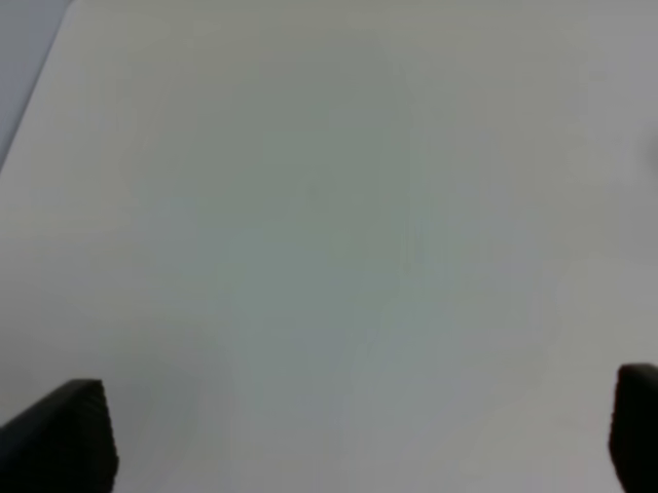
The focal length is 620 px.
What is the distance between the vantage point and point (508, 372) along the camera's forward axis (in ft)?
1.221

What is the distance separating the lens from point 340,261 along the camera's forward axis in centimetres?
41.8

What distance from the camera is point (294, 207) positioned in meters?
0.443

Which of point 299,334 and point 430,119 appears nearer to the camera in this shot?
point 299,334

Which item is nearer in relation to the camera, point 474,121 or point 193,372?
point 193,372

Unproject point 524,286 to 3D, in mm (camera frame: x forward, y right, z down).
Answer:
(403, 126, 28)

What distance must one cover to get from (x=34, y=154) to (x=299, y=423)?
292mm

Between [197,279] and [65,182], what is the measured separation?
0.444 feet

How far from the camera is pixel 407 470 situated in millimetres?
343

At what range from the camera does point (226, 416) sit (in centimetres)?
36.3

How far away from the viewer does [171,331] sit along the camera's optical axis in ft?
1.291

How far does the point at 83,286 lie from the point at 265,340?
128mm

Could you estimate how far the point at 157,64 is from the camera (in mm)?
529

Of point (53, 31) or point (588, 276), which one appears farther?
point (53, 31)

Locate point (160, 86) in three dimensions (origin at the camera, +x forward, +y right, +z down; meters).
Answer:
(0.514, -0.136, -0.128)

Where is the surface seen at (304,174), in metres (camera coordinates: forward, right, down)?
(0.459, -0.017, -0.051)

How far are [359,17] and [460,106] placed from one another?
134 millimetres

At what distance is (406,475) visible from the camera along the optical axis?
0.342m

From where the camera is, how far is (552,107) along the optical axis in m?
0.486

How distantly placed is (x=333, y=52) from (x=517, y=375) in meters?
0.306

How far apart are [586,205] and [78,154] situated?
371 millimetres
